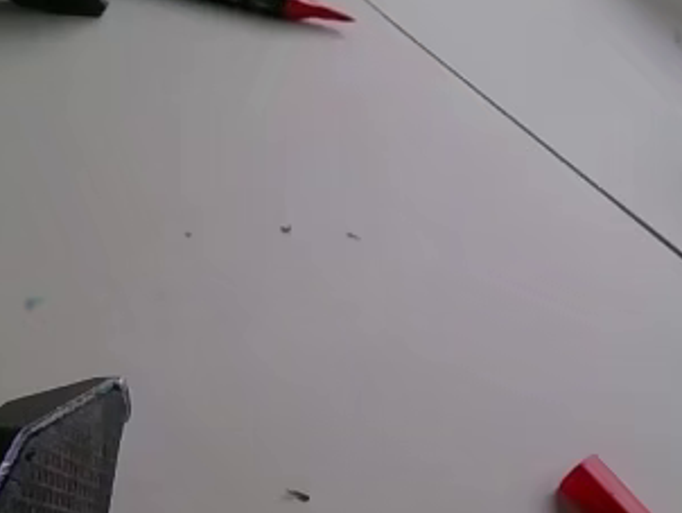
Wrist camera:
Camera distance of point x=529, y=487? Use a full sentence.
Point x=529, y=487 appears at a camera distance of 0.217 meters.
I'd like the distance from the camera to point x=7, y=480. Use a full sentence.
Along the camera's viewing axis, point x=7, y=480 is 0.069 meters out.
What is the distance between the camera and point x=114, y=462? Use a full sentence.
The image puts point x=114, y=462 at a depth of 0.098 meters.
depth from camera for point x=75, y=423
Use a full sentence.
The distance from the camera to point x=75, y=423 is 0.085 meters.
Camera distance of point x=592, y=222? Use a full sentence.
Point x=592, y=222 sits 0.313 meters from the camera.
please estimate depth for point x=658, y=215
Use a full sentence.
From the viewpoint of this photo, point x=658, y=215 is 0.326 meters away.
Let me check the distance from point x=75, y=423 to point x=658, y=215. Tell me briefly.
Straight-line distance, point x=75, y=423 to point x=658, y=215: 0.280 meters.
